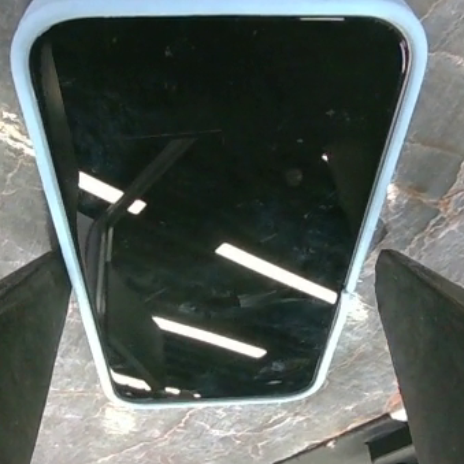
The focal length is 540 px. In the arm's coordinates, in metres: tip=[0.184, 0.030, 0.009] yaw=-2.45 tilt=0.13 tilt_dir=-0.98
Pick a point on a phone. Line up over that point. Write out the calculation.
Phone: pixel (219, 121)
Going straight down, the gripper lands at: (223, 259)
Error right in the image ≈ 0.001 m
Error up in the image ≈ 0.054 m
Image right, in the arm's axes = (cos(yaw), sin(yaw)) = (cos(-2.45), sin(-2.45)) = (-0.770, -0.638)
Image up, in the arm's axes = (-sin(yaw), cos(yaw)) = (0.638, -0.770)
Move = error right × image right + error up × image up = 0.001 × (-0.770, -0.638) + 0.054 × (0.638, -0.770) = (0.034, -0.042) m
Target = tip + move = (0.184, 0.030) + (0.034, -0.042) = (0.218, -0.012) m
Distance to move = √(0.034² + (-0.042)²) = 0.054 m
Lined up to begin with (within 0.02 m)? 0.054 ≥ 0.02, so no
